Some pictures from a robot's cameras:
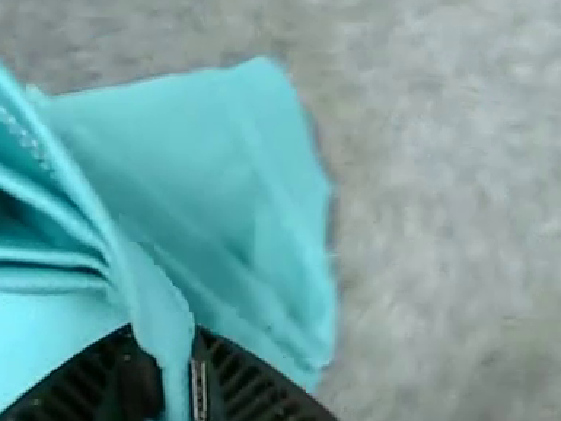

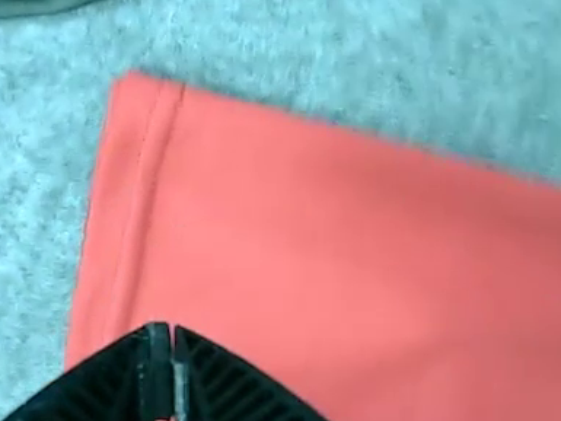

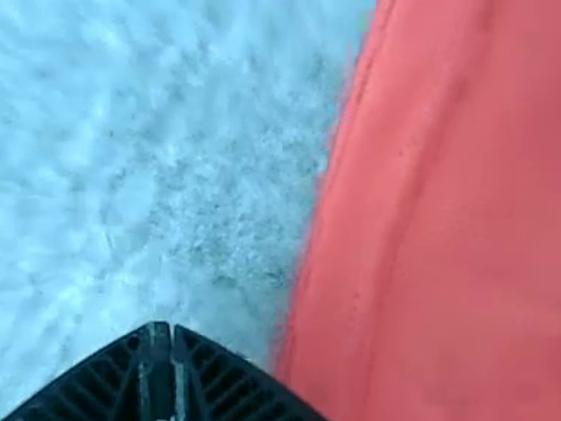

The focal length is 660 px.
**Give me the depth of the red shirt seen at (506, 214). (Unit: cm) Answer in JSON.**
{"answer_cm": 14.5}

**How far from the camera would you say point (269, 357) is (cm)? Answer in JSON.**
{"answer_cm": 14.7}

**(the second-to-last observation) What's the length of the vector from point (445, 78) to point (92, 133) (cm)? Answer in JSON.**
{"answer_cm": 11.0}

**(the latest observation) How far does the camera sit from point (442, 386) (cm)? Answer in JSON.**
{"answer_cm": 15.0}

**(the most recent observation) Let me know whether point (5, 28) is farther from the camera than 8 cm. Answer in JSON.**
{"answer": true}

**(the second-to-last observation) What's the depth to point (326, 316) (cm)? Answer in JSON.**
{"answer_cm": 22.5}

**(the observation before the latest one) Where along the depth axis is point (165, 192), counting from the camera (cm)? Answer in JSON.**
{"answer_cm": 20.8}

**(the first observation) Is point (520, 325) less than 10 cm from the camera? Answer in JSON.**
{"answer": false}

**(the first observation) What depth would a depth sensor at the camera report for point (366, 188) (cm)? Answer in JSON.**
{"answer_cm": 24.5}

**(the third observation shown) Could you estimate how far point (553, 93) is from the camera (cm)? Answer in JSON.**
{"answer_cm": 14.0}

